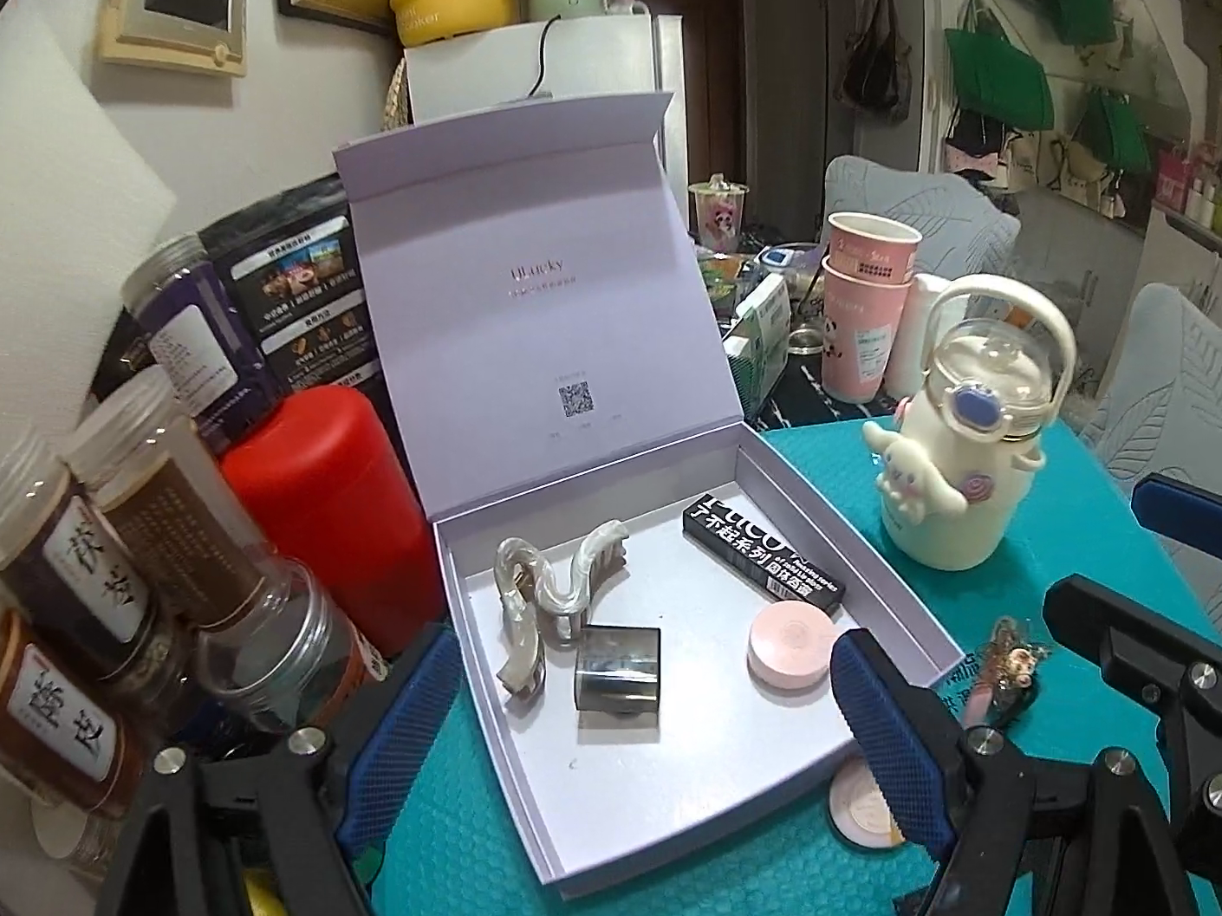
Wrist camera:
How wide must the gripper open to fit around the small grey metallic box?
4.3 centimetres

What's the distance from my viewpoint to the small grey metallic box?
25.2 centimetres

